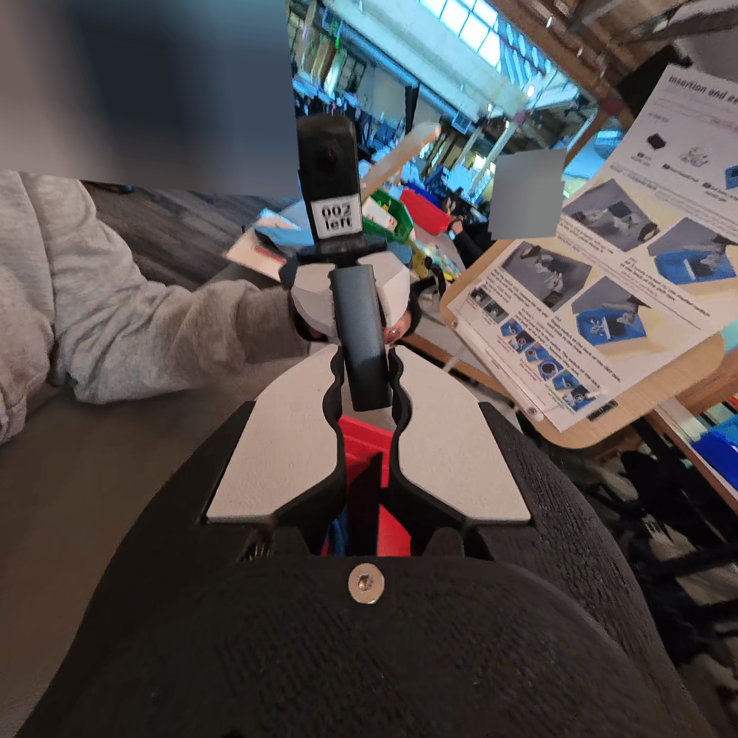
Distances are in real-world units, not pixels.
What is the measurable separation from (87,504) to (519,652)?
0.354 meters

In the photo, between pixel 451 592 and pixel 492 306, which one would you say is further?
pixel 492 306

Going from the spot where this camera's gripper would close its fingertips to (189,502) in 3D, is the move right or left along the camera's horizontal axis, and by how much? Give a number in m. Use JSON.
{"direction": "left", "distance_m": 0.038}

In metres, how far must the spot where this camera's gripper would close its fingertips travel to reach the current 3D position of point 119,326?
0.281

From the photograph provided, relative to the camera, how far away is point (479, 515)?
64 millimetres

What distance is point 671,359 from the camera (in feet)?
1.277

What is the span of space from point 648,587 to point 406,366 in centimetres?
207.8

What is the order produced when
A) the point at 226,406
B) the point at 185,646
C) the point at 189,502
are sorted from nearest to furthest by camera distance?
the point at 185,646, the point at 189,502, the point at 226,406

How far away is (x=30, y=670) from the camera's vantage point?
0.198m

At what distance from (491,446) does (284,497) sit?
2.05 inches

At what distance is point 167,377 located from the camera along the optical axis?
0.317 m

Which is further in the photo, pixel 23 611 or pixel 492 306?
pixel 492 306

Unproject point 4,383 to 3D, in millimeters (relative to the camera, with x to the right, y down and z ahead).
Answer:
(-259, 10, 220)

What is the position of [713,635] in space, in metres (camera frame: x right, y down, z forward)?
(1.839, 1.421, 1.653)

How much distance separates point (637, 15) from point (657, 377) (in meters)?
6.136

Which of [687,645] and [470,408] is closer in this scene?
[470,408]

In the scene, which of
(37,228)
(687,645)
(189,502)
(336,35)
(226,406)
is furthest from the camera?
(336,35)

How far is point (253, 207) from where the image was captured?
2.679 m

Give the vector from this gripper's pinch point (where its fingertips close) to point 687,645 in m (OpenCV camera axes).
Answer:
(1.399, 1.223, 1.216)

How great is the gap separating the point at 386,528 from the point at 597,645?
0.384 m

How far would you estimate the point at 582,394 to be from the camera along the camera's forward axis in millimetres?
437

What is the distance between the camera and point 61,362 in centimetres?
29.3

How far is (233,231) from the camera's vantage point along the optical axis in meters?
2.212

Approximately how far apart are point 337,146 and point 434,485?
23.5 cm

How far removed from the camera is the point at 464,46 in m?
4.812

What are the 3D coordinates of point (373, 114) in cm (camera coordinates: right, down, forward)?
(7.0, -402.5, 490.1)

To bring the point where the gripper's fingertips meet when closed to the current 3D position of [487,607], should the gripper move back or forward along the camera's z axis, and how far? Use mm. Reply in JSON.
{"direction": "back", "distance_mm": 97}
